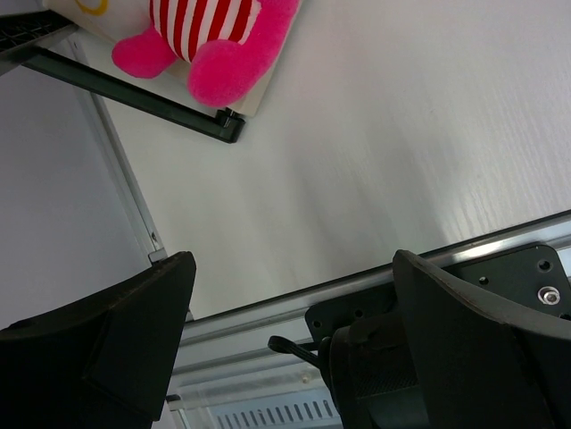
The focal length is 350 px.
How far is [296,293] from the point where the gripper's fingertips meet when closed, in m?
0.187

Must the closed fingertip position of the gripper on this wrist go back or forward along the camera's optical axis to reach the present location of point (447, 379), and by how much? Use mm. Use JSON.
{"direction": "back", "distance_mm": 52}

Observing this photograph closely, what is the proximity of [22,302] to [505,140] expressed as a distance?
42.5 cm

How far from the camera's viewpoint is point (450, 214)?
267mm

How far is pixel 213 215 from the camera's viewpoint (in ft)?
1.123

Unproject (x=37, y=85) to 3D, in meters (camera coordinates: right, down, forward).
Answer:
(-0.290, -0.149, 0.397)

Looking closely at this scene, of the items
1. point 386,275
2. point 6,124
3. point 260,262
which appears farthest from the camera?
point 6,124

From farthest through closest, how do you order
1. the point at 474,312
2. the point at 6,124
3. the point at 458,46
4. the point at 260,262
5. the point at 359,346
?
1. the point at 6,124
2. the point at 260,262
3. the point at 458,46
4. the point at 359,346
5. the point at 474,312

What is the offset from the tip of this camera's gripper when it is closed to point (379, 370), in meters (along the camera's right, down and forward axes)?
(0.042, 0.055, 0.016)

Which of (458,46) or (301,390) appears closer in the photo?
(458,46)

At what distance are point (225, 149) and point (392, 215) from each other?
16.1 centimetres

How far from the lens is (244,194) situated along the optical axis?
32.6 cm

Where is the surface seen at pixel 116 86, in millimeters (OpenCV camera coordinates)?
(-128, -95, 254)

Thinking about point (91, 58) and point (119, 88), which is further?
point (91, 58)

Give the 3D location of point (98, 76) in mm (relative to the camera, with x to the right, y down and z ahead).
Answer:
(-138, -100, 248)

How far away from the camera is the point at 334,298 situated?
0.310 meters

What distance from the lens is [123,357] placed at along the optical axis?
0.090 metres

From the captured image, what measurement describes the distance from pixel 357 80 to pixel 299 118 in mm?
55

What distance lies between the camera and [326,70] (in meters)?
0.280

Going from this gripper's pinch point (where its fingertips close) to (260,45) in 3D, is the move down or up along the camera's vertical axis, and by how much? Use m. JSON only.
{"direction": "up", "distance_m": 0.128}

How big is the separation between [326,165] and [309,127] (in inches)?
1.40

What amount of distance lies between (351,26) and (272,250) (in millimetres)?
199

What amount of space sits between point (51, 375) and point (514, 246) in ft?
0.937

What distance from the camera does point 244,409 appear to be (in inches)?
14.45

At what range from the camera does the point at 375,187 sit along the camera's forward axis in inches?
11.15

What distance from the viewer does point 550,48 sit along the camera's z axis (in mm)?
228

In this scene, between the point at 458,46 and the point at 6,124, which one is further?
the point at 6,124
